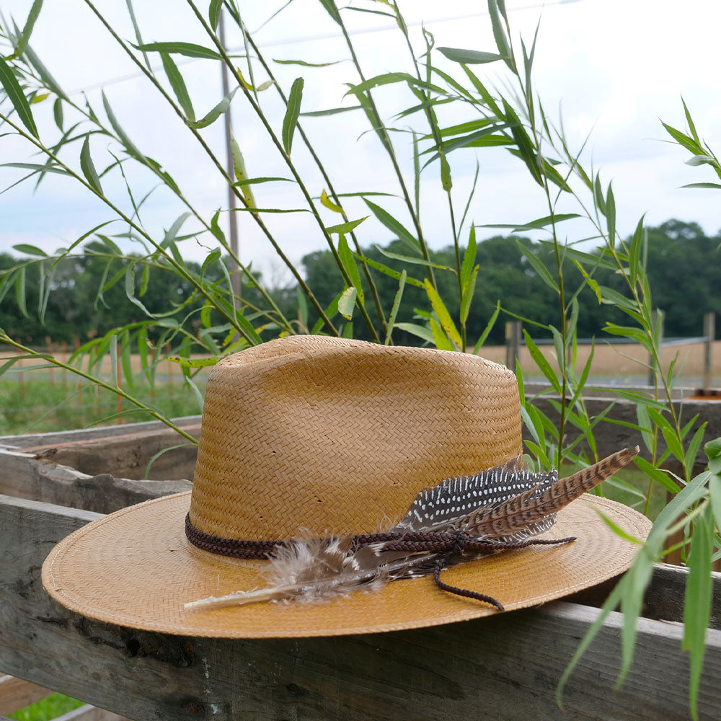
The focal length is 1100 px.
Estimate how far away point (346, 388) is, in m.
0.645
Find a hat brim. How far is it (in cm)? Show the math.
Pixel: (177, 574)
Edges: (47, 583), (626, 566)
Size in the image = √((626 - 47)² + (583 - 566)²) = 579 px
True size ≈ 31.5 cm
Distance from the camera = focal length · true size / size in the image = 1100 · 31.5 / 579 = 59.8 cm
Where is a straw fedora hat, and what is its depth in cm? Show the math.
Pixel: (324, 487)
Edges: (51, 552), (644, 518)
Size in the image = √((644 - 51)² + (552 - 518)²) = 594 px
True size ≈ 34.0 cm
Distance from the camera = focal length · true size / size in the image = 1100 · 34.0 / 594 = 63.0 cm
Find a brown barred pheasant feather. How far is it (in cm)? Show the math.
Pixel: (430, 536)
Edges: (185, 605), (636, 453)
Size in the image = √((636 - 185)² + (605 - 453)²) = 476 px
True size ≈ 25.8 cm
Distance from the camera = focal length · true size / size in the image = 1100 · 25.8 / 476 = 59.6 cm
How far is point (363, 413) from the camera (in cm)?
63.7
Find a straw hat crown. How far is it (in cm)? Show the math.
Pixel: (342, 434)
Edges: (195, 469), (518, 399)
Size in the image = √((518 - 195)² + (469 - 399)²) = 330 px
True size ≈ 19.1 cm
Distance from the camera = focal length · true size / size in the image = 1100 · 19.1 / 330 = 63.7 cm
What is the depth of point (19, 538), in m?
0.734
